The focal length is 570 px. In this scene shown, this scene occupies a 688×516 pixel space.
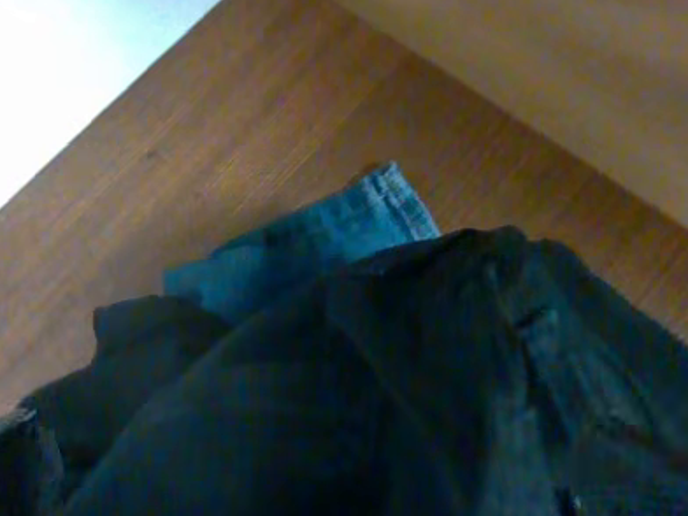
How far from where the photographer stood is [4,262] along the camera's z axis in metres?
0.373

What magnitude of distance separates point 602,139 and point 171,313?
0.267m

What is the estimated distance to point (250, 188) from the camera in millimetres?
373

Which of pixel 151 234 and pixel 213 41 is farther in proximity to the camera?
pixel 213 41

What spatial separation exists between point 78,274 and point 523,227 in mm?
285

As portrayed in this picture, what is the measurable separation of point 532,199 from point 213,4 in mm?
274

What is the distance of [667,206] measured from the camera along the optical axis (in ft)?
1.124

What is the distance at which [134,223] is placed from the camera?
373 millimetres

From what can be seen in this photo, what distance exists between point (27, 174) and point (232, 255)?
0.178 metres

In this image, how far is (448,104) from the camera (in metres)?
0.381

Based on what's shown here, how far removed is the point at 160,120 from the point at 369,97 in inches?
5.87

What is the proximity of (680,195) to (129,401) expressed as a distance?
31.9cm

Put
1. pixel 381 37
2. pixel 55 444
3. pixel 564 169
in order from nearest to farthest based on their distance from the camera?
pixel 55 444
pixel 564 169
pixel 381 37

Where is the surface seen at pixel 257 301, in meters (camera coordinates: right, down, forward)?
(-0.049, 0.024, 0.320)

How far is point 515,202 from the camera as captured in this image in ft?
1.164

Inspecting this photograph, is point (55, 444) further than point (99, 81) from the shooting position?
No

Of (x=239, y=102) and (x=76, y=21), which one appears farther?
(x=239, y=102)

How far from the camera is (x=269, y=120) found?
389mm

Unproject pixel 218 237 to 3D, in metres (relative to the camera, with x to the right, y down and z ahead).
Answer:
(-0.082, -0.013, 0.365)

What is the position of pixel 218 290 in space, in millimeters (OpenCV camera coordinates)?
(-70, 18, 316)

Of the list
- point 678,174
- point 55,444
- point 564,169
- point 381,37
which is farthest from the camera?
point 381,37

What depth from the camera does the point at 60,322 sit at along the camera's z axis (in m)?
0.357

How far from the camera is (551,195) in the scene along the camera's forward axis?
35.5 cm
